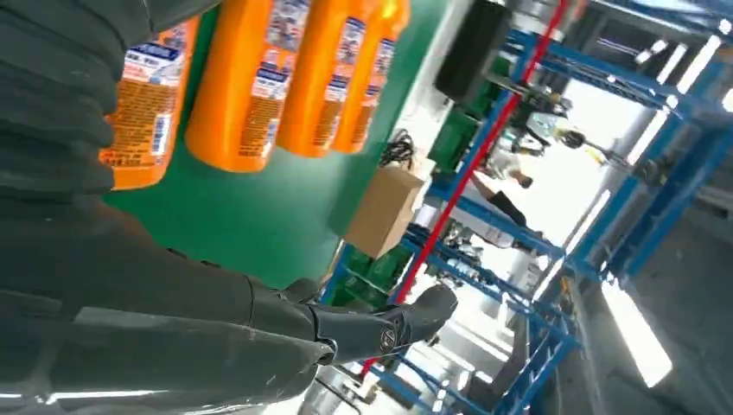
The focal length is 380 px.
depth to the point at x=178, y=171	41 cm
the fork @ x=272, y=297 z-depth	fork not found
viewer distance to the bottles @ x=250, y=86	35 cm
